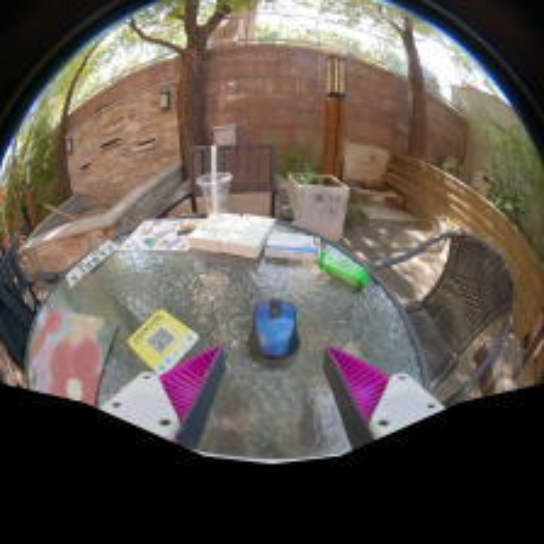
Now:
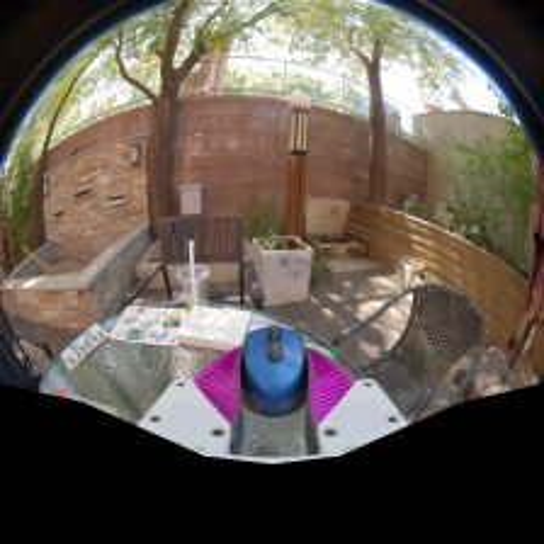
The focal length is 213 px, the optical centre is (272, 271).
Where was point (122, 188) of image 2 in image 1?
[152, 132]
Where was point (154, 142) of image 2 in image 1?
[183, 87]
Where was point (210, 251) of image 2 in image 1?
[241, 179]
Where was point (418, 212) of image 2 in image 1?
[457, 174]
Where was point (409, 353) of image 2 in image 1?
[440, 308]
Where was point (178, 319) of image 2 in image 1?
[194, 227]
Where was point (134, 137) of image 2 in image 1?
[163, 85]
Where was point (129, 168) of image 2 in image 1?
[159, 114]
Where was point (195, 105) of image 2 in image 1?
[226, 53]
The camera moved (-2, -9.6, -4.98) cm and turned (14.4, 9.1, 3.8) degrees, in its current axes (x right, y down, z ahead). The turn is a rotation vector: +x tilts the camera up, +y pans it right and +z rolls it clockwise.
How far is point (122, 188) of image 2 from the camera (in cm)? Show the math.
Match in image 1: (152, 132)
Lens distortion: too large to triangulate
Depth by eye ≈ 235.9 cm
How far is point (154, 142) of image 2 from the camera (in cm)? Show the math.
Match in image 1: (183, 87)
Lens distortion: too large to triangulate
Depth by eye ≈ 213.6 cm
